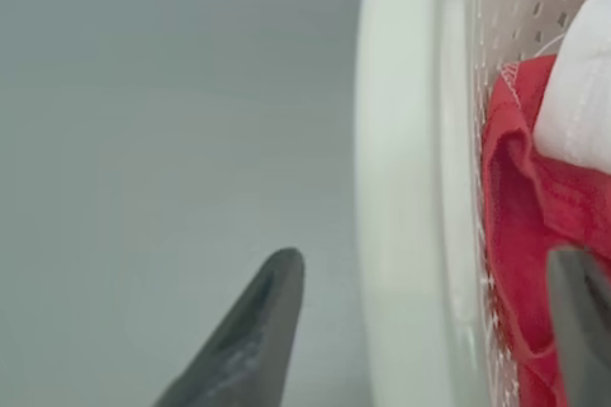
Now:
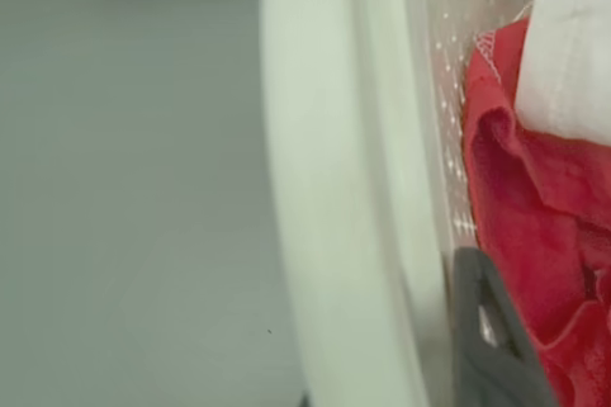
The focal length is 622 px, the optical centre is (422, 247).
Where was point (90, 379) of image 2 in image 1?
[171, 330]
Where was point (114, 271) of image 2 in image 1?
[210, 234]
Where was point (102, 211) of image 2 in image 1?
[207, 176]
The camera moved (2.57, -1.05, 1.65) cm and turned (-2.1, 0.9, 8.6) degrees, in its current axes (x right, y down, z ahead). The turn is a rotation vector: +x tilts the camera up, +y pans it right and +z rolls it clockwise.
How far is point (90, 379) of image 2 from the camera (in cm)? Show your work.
Same point in image 1: (171, 330)
Lens distortion: small
With the camera's turn undone = (171, 330) rotated by (2.1, -0.9, -8.6) degrees = (175, 345)
Parallax in x = 175 - 90 = 85 px
Pixels from centre = 175 - 422 = -247 px
Depth = (focal length * move right - pixels from centre * move ahead) / parallax = (622 * 2.57 - (-247) * 1.65) / 85 = (1598.54 - (-407.55)) / 85 = 2006.09 / 85 = 23.6 cm
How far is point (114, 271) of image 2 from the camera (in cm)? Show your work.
Same point in image 1: (210, 234)
Lens distortion: small
With the camera's turn undone = (210, 234) rotated by (2.1, -0.9, -8.6) degrees = (198, 244)
Parallax in x = 198 - 114 = 84 px
Pixels from centre = 198 - 422 = -224 px
Depth = (focal length * move right - pixels from centre * move ahead) / parallax = (622 * 2.57 - (-224) * 1.65) / 84 = (1598.54 - (-369.6)) / 84 = 1968.14 / 84 = 23.4 cm
